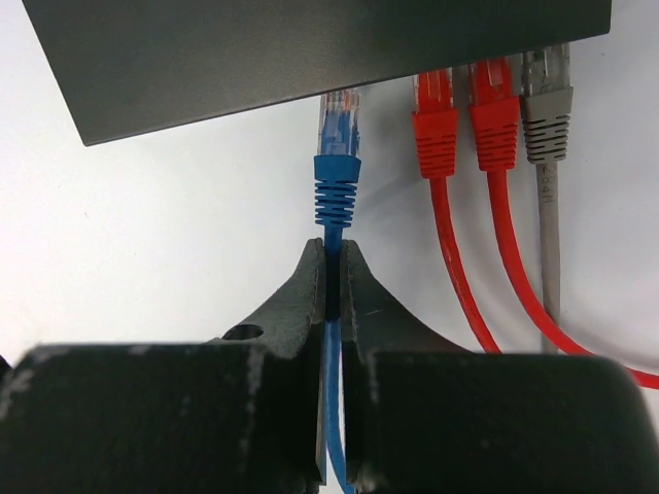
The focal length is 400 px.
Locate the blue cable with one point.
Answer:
(334, 451)

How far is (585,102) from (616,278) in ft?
0.232

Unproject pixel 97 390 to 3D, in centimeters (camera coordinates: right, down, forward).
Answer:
(-2.2, 1.3, 3.7)

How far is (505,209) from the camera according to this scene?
0.140 metres

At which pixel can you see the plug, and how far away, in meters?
[337,165], 0.129 meters

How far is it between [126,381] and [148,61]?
119mm

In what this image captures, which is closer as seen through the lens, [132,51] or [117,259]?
[132,51]

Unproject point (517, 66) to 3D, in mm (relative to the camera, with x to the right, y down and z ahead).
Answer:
(59, -59, 129)

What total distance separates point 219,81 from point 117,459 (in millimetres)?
115

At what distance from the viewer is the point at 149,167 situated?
0.533 ft

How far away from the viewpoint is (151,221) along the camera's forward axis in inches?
6.74

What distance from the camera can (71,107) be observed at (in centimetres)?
13.2

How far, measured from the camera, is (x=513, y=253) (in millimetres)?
146

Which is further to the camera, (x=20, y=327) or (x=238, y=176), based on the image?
(x=20, y=327)

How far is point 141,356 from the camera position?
0.039 metres

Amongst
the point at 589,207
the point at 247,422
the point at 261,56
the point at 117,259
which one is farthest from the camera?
the point at 117,259

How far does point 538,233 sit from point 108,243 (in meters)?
0.181

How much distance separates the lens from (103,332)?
0.195 metres

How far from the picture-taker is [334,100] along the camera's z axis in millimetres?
125
